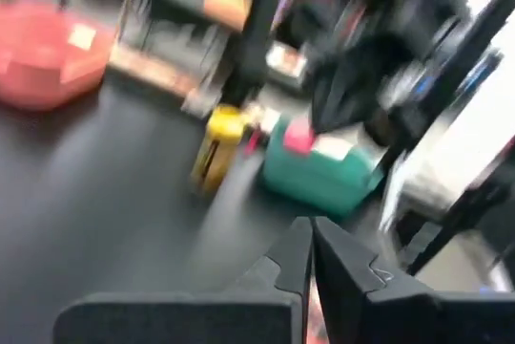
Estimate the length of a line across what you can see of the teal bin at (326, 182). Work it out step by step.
Real size ≈ 18.8 cm
Edge pixels: (267, 149), (369, 191)
Apparent size = √((369 − 267)² + (191 − 149)²) = 110 px
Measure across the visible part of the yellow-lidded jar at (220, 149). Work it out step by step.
Real size ≈ 4.4 cm
Edge pixels: (202, 144), (233, 154)
Apparent size = √((233 − 202)² + (154 − 144)²) = 33 px
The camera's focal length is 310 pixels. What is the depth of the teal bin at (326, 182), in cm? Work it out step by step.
Depth = focal length × real size ÷ apparent size = 310 × 18.8 ÷ 110 = 53.0 cm
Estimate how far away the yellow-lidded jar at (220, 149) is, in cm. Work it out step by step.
Depth = focal length × real size ÷ apparent size = 310 × 4.4 ÷ 33 = 41.3 cm
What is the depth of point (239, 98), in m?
0.608
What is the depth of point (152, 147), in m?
0.488
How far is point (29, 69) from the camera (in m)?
0.403
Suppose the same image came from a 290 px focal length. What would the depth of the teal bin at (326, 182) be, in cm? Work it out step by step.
Depth = focal length × real size ÷ apparent size = 290 × 18.8 ÷ 110 = 49.6 cm
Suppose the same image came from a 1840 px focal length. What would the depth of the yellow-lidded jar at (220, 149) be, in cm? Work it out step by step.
Depth = focal length × real size ÷ apparent size = 1840 × 4.4 ÷ 33 = 245.3 cm
